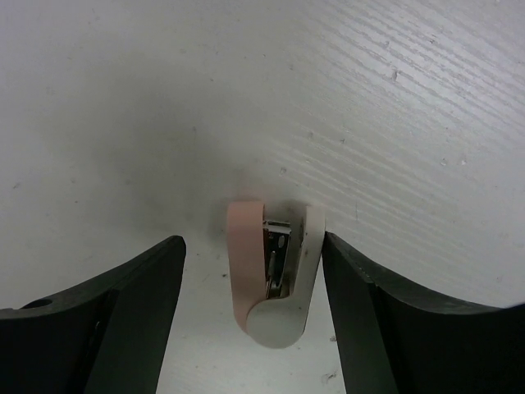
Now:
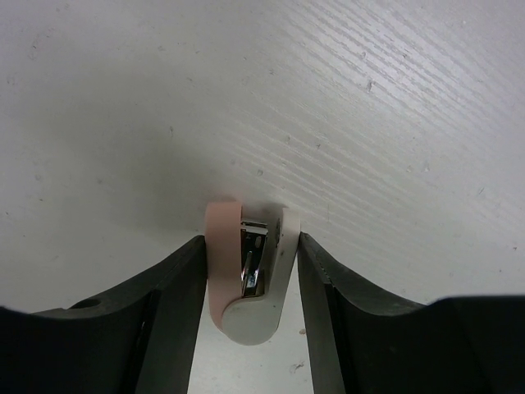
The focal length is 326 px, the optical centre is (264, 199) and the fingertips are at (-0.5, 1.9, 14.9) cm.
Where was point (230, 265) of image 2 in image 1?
[253, 266]
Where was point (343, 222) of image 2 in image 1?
[372, 220]
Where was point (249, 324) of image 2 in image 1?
[274, 326]
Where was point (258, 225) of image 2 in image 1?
[281, 225]
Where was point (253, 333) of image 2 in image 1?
[278, 336]
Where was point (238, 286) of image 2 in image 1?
[262, 288]
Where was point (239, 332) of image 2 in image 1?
[265, 335]
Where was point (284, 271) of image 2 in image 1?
[309, 271]
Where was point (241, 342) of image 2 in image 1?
[266, 345]
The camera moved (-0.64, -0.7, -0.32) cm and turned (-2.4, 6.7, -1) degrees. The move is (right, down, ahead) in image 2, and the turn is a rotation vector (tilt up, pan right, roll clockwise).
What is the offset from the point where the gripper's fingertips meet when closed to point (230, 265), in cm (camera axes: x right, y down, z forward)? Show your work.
In image 1: (253, 266)
Lens distortion: small
Without the rotation = (253, 266) rotated by (2.4, -6.7, 1) degrees = (214, 252)
Shift in x = 214 - 230 = -16 px
Pixels from centre = 214 - 264 = -50 px
Depth = (focal length * move right - pixels from centre * move ahead) / shift = (326 * (-0.64) - (-50) * (-0.32)) / (-16) = (-208.64 - 16) / (-16) = -224.64 / (-16) = 14.0 cm
Right of the camera = (x - centre x) * depth / focal length = (230 - 264) * 14.0 / 326 = -1.5 cm
Down from the camera = (y - centre y) * depth / focal length = (265 - 199) * 14.0 / 326 = 2.8 cm
Offset = (right, down, depth) - fingertips = (-1.5, 2.8, 14.0) - (-0.5, 1.9, 14.9) = (-1.0, 0.9, -0.9) cm
Between the fingers? yes
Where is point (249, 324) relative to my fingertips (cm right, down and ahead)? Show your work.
In image 1: (274, 326)
Lens distortion: small
Without the rotation = (274, 326) rotated by (2.4, -6.7, 1) degrees = (234, 311)
Shift in x = 234 - 249 = -15 px
Pixels from centre = 234 - 264 = -30 px
Depth = (focal length * move right - pixels from centre * move ahead) / shift = (326 * (-0.64) - (-30) * (-0.32)) / (-15) = (-208.64 - 9.6) / (-15) = -218.24 / (-15) = 14.5 cm
Right of the camera = (x - centre x) * depth / focal length = (249 - 264) * 14.5 / 326 = -0.7 cm
Down from the camera = (y - centre y) * depth / focal length = (324 - 199) * 14.5 / 326 = 5.6 cm
Offset = (right, down, depth) - fingertips = (-0.7, 5.6, 14.5) - (-0.5, 1.9, 14.9) = (-0.2, 3.7, -0.4) cm
Between the fingers? no
